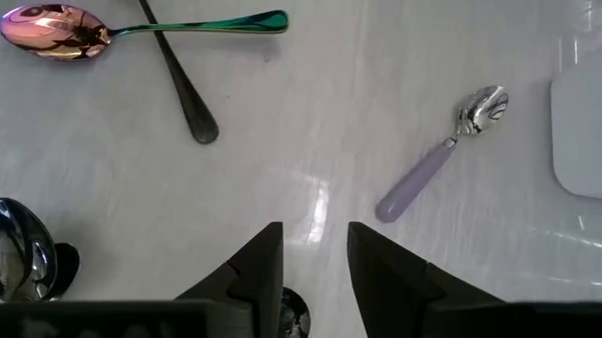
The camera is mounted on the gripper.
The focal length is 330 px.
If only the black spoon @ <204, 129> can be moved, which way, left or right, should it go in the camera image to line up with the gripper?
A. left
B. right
B
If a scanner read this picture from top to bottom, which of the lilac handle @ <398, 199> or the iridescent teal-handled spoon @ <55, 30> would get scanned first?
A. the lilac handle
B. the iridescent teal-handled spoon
B
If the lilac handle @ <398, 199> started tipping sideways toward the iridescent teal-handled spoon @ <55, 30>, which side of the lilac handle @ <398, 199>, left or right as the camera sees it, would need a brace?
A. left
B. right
A
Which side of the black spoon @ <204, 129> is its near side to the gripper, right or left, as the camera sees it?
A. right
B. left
A
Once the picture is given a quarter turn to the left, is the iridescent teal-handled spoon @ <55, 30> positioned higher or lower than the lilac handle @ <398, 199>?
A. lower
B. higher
A
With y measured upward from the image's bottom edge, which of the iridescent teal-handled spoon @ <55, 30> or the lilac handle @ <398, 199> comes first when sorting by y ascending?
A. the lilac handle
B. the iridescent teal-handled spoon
A
